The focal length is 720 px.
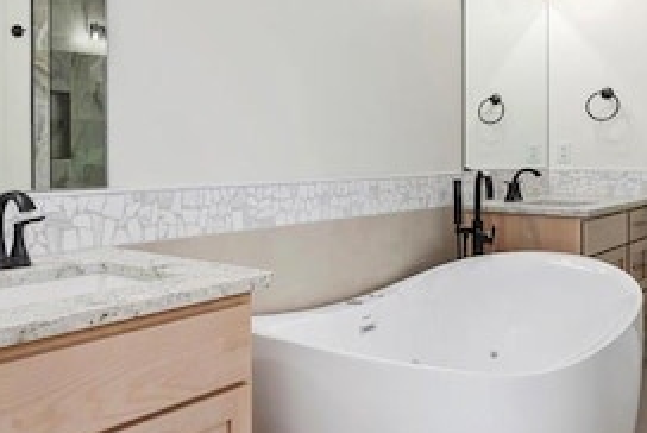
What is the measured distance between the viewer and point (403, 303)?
262cm

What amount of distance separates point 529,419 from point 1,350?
120cm

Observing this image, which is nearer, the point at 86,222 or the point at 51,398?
the point at 51,398

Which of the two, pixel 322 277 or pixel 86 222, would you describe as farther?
pixel 322 277

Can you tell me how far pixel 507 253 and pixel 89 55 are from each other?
82.6 inches

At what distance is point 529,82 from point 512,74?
0.80 ft

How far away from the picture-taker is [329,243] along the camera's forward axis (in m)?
2.52

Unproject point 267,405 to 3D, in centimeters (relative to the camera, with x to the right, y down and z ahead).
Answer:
(-14, 44, 175)

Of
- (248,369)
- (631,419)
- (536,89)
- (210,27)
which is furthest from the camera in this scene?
(536,89)

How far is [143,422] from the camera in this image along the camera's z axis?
3.91ft

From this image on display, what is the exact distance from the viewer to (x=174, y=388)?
1.24 m

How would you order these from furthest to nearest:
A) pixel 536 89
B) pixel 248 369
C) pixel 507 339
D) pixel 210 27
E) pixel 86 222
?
pixel 536 89 → pixel 507 339 → pixel 210 27 → pixel 86 222 → pixel 248 369

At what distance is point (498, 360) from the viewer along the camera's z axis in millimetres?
2982

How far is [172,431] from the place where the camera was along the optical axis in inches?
48.9

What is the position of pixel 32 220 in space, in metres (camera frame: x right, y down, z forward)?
(-0.62, 0.01, 1.47)

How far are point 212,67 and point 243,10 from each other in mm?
227

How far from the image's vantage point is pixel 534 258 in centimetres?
303

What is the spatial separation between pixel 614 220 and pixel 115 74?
2625 mm

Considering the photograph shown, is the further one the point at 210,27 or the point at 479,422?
the point at 210,27

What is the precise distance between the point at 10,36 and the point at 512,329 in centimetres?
223

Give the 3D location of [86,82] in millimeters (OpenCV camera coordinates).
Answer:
(-587, -332, 1708)

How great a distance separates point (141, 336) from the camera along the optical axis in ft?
3.85

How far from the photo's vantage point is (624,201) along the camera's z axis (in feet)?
12.9
